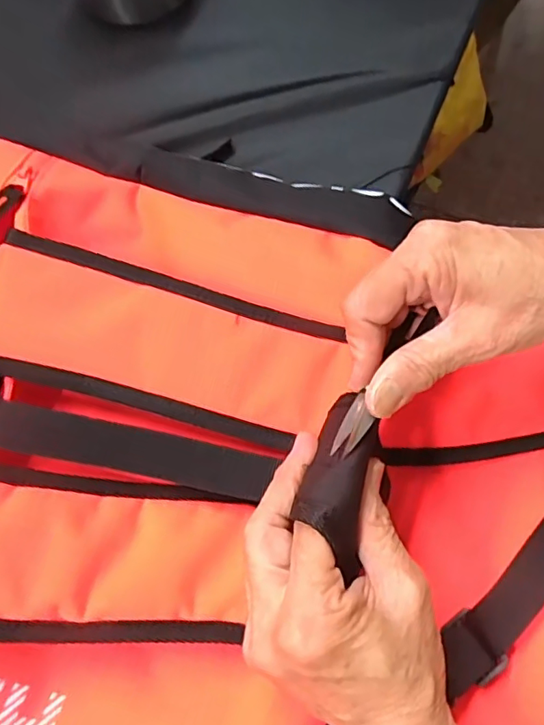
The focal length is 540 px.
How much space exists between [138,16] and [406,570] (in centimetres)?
47.6

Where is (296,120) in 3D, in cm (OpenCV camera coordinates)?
(2.0, -18.1, 40.5)

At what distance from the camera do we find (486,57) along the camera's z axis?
3.775ft

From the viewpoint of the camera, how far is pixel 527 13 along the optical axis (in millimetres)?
1245

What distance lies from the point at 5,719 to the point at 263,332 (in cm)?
23.2

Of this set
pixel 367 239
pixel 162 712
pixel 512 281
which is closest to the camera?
pixel 512 281

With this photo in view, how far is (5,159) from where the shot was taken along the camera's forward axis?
0.358m

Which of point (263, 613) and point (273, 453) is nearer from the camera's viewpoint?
point (263, 613)

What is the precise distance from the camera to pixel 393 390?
0.234m

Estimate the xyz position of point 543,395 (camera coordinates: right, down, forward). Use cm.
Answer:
(16.2, 2.0, 30.8)

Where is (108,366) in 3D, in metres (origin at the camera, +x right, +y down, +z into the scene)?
(-0.088, 0.002, 0.310)

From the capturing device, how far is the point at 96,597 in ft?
0.900

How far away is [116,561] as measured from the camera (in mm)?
284

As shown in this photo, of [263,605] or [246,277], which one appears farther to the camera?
[246,277]

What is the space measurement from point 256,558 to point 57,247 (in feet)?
0.689

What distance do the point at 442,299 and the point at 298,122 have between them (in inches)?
9.33

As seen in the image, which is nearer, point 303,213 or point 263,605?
point 263,605

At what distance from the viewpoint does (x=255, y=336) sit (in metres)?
0.317

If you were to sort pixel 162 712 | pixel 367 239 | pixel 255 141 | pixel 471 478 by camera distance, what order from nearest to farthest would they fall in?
pixel 162 712 < pixel 471 478 < pixel 367 239 < pixel 255 141

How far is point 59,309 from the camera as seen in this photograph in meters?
0.316

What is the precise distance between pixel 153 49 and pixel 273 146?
14.4 centimetres

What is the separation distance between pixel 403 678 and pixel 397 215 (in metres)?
0.277

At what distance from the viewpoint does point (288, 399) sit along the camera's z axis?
31.1 cm
